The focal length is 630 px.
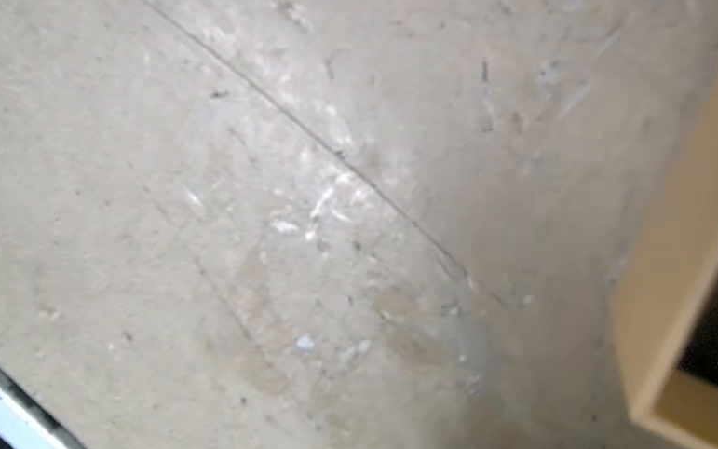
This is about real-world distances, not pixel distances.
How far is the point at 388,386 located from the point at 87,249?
0.060m

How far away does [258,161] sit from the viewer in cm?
10.7

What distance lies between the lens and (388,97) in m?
0.098

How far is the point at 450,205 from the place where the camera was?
0.100 meters

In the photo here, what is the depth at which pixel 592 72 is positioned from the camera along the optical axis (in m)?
0.088

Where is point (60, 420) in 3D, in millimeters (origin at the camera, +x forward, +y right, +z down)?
(135, -58, 37)

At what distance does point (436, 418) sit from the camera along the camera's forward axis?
0.112 metres

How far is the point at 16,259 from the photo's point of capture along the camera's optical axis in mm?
127

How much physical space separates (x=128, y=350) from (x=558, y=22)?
0.095m

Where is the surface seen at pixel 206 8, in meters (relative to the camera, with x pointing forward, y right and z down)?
(0.103, -0.023, -0.032)

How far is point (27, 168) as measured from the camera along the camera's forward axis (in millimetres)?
120

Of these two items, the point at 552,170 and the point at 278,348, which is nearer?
the point at 552,170

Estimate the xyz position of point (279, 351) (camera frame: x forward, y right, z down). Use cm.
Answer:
(11.7, -1.3, 2.1)

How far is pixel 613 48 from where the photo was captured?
0.284 feet

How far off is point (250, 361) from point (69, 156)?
1.82 inches

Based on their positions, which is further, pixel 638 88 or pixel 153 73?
pixel 153 73

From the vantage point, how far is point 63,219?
12.1 centimetres

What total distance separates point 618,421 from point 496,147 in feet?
0.158

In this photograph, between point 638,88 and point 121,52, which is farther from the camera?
point 121,52

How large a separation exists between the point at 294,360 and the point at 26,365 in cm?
5.6
